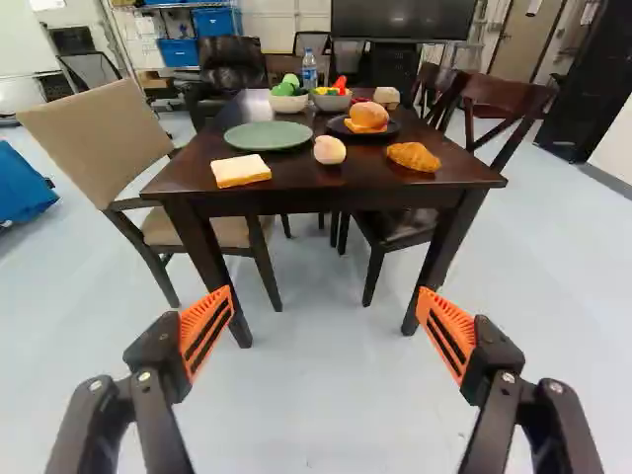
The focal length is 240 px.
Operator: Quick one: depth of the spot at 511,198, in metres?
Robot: 1.875 m
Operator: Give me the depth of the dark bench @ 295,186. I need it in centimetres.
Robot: 49.2 cm
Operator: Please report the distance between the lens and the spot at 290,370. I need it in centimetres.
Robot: 87.8 cm
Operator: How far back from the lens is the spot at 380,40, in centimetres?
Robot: 294.4 cm
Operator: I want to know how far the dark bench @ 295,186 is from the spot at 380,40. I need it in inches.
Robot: 140.5 in
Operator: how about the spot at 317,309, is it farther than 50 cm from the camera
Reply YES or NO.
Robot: YES
